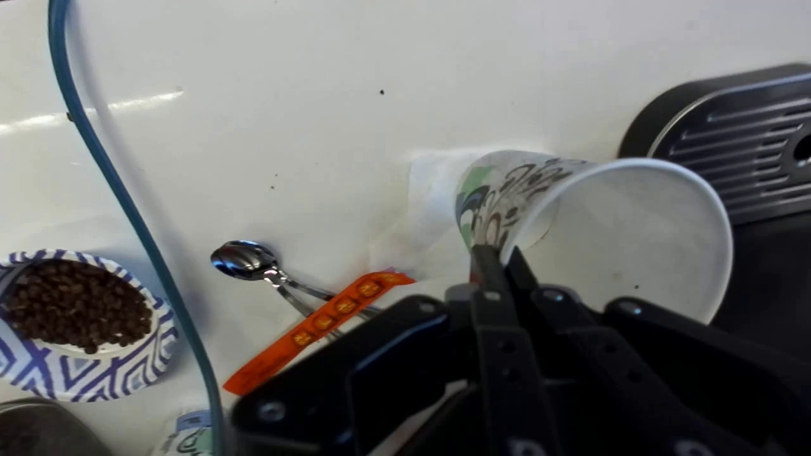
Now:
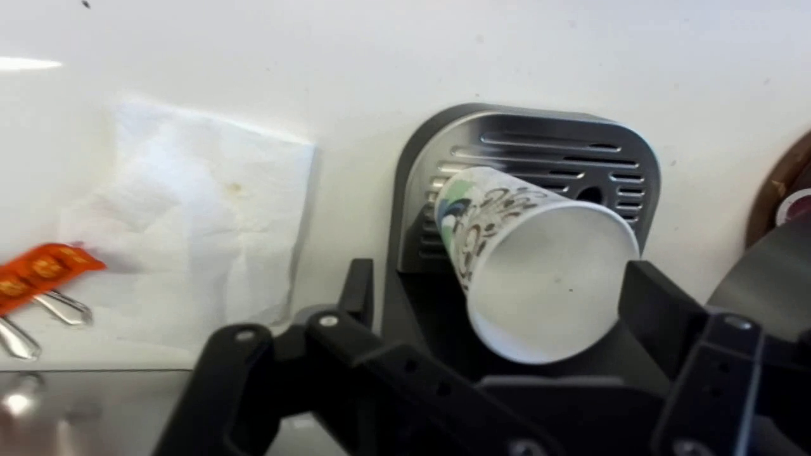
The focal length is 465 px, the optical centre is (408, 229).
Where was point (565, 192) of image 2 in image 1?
[784, 144]
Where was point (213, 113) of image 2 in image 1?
[471, 147]
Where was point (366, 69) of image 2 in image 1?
[590, 80]
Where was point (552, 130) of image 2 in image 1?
[773, 94]
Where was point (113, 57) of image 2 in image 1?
[399, 125]
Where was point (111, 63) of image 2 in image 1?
[398, 129]
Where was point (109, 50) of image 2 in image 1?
[396, 120]
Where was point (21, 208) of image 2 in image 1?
[343, 250]
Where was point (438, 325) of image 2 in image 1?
hidden
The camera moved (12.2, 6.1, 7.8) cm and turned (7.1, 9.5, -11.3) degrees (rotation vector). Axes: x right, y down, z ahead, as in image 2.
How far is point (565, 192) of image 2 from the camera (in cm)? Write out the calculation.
Same point in image 1: (784, 144)
Lens distortion: small
Corrected for the turn = (784, 144) rotated by (-7.1, -9.5, 11.3) degrees = (672, 268)
Parallax in x = 672 - 565 = 107 px
Pixels from centre = 672 - 408 = 264 px
Depth = (focal length × move right - pixels from centre × move ahead) / parallax = (465 × 12.2 - 264 × 7.8) / 107 = (5673 - 2059.2) / 107 = 3613.8 / 107 = 33.8 cm
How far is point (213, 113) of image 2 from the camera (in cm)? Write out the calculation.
Same point in image 1: (471, 147)
Lens distortion: small
Corrected for the turn = (471, 147) rotated by (-7.1, -9.5, 11.3) degrees = (402, 212)
Parallax in x = 402 - 213 = 189 px
Pixels from centre = 402 - 408 = -6 px
Depth = (focal length × move right - pixels from centre × move ahead) / parallax = (465 × 12.2 - (-6) × 7.8) / 189 = (5673 - (-46.8)) / 189 = 5719.8 / 189 = 30.3 cm
